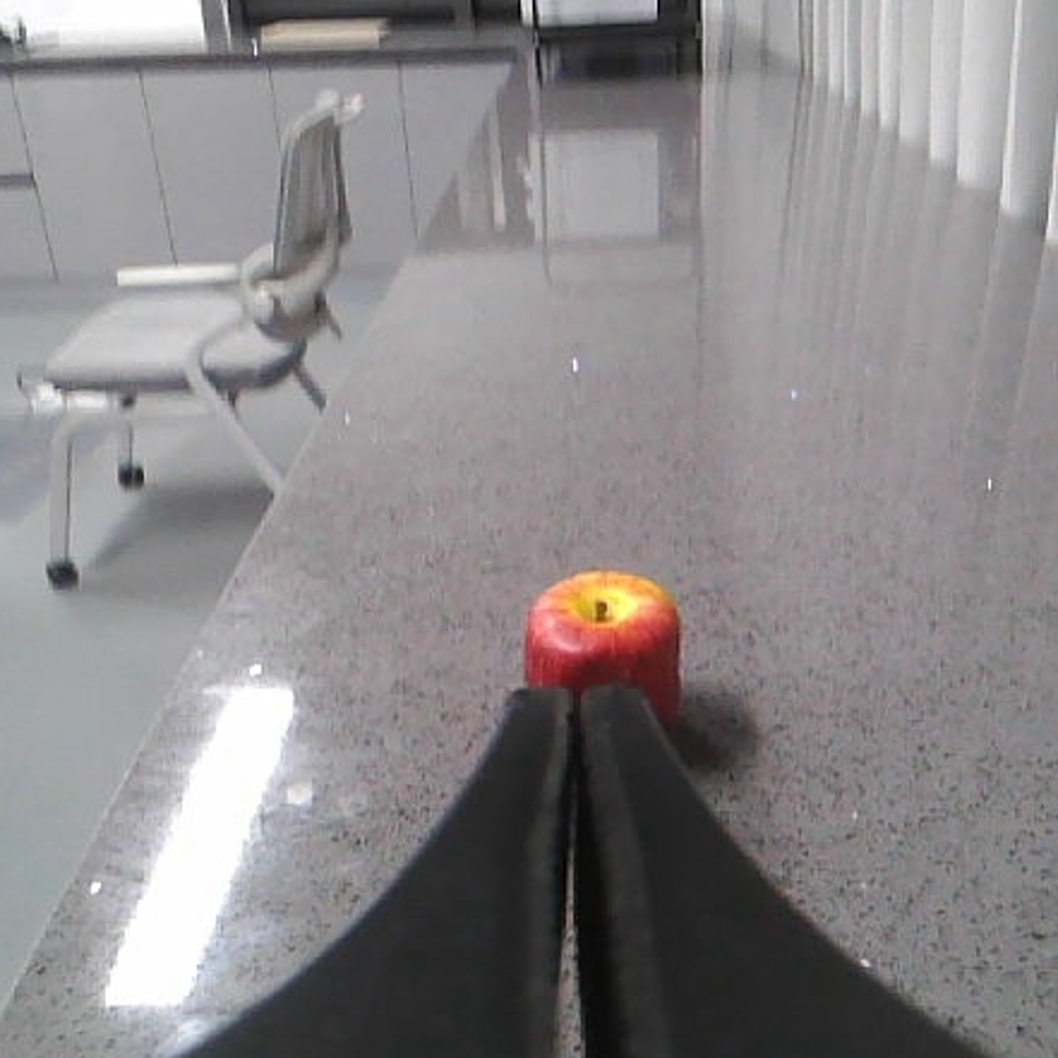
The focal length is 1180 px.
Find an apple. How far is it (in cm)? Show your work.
Location: (605, 624)
Endpoints: (529, 614), (678, 658)
Apparent span = √((678 - 529)² + (658 - 614)²) = 155 px
True span ≈ 6.2 cm
Distance from the camera = focal length · true span / apparent span = 1180 · 6.2 / 155 = 47.2 cm
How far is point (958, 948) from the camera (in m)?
0.396
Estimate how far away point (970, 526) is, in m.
0.661
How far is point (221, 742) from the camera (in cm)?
51.4
